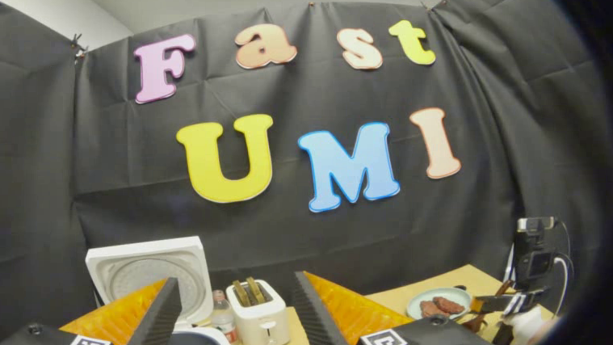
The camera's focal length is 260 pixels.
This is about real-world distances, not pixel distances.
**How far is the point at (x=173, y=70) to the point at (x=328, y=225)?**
94.3 cm

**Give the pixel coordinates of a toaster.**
(x=260, y=317)

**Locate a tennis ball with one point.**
not in this picture

